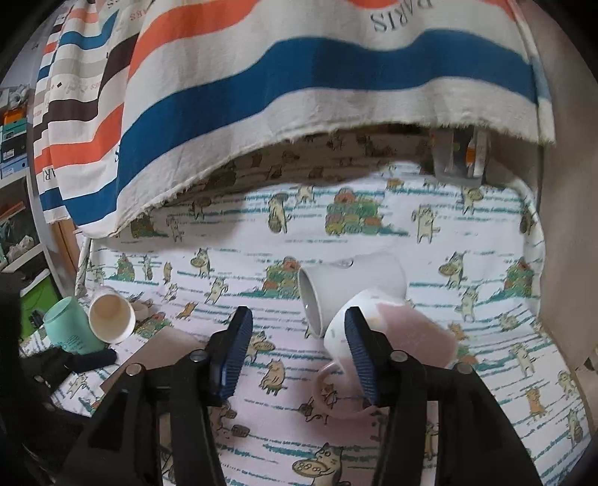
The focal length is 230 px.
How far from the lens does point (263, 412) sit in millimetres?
172

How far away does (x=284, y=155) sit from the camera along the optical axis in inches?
16.66

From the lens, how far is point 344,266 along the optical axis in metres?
0.243

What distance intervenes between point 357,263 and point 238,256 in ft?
0.624

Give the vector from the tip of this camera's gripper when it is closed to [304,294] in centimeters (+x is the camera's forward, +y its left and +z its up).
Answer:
(16.5, -0.6, -1.7)

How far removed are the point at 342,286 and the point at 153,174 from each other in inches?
9.69

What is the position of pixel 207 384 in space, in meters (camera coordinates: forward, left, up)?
(0.068, 0.033, -0.047)

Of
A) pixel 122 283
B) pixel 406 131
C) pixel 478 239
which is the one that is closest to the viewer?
pixel 478 239

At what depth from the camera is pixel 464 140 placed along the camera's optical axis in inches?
7.88

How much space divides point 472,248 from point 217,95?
38.8 cm

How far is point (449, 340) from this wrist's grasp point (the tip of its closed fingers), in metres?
0.113

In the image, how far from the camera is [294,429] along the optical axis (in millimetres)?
153

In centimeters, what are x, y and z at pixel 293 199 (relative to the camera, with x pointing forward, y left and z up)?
(29.6, 0.7, 7.0)

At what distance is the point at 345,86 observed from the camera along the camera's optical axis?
0.200 metres

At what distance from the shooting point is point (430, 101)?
190mm

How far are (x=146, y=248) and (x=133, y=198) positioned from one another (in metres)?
0.192

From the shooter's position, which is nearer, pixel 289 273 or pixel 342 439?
pixel 342 439

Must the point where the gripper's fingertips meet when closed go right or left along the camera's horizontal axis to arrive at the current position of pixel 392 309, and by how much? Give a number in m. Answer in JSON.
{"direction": "right", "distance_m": 0.072}

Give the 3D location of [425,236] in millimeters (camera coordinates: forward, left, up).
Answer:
(272, -169, 21)

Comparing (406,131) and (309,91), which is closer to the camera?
(309,91)

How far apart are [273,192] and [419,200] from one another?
0.633 feet

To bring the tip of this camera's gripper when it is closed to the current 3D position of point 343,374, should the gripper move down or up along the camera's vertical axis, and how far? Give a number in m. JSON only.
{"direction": "down", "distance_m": 0.085}

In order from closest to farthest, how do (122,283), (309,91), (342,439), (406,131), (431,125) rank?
(342,439), (309,91), (431,125), (406,131), (122,283)

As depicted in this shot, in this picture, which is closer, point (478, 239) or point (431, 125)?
point (431, 125)

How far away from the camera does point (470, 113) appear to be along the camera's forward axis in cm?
15.2

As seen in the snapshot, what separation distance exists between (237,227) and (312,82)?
8.93 inches

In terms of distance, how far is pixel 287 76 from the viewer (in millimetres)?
176
